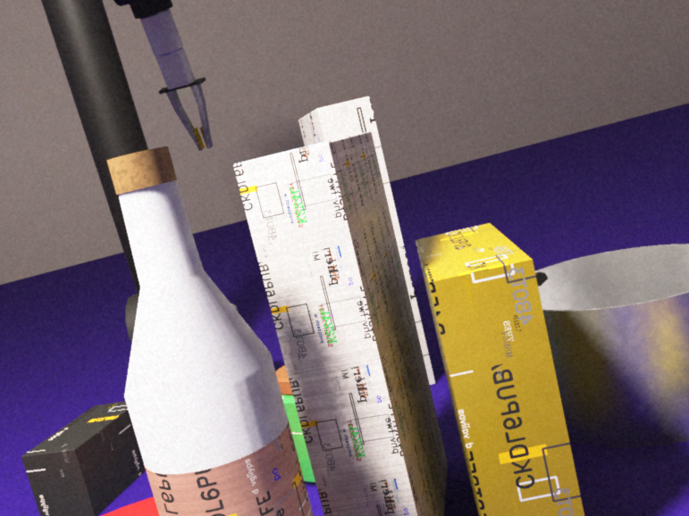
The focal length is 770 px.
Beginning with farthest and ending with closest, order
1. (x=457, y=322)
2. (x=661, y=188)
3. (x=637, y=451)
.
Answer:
1. (x=661, y=188)
2. (x=637, y=451)
3. (x=457, y=322)

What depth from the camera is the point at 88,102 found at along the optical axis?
95.8 centimetres

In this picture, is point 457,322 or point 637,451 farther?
point 637,451

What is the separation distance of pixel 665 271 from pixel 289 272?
1.475ft

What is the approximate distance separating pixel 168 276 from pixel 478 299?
0.174m

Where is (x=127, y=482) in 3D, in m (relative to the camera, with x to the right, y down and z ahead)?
(-0.215, 0.223, 0.767)

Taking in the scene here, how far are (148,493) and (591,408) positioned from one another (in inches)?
16.45

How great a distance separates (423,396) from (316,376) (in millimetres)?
158

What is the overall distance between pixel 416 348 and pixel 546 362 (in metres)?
0.178

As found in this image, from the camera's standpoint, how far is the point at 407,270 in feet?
2.723

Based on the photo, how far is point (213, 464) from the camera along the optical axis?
36.3 cm

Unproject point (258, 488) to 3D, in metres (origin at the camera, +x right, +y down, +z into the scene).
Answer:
(-0.041, 0.111, 0.372)

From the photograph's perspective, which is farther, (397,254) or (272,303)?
(397,254)

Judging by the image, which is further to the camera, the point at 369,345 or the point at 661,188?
the point at 661,188

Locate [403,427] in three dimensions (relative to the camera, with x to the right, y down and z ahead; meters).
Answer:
(0.036, 0.104, 0.477)

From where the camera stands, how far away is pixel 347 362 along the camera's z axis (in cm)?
45.0

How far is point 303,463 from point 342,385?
237 millimetres

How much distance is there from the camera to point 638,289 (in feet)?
2.492

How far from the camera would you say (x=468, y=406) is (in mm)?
448

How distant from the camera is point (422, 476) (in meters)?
0.509

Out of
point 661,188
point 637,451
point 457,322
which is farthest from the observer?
point 661,188

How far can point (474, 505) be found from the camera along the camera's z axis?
1.878 ft

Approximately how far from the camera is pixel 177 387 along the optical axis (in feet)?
1.179
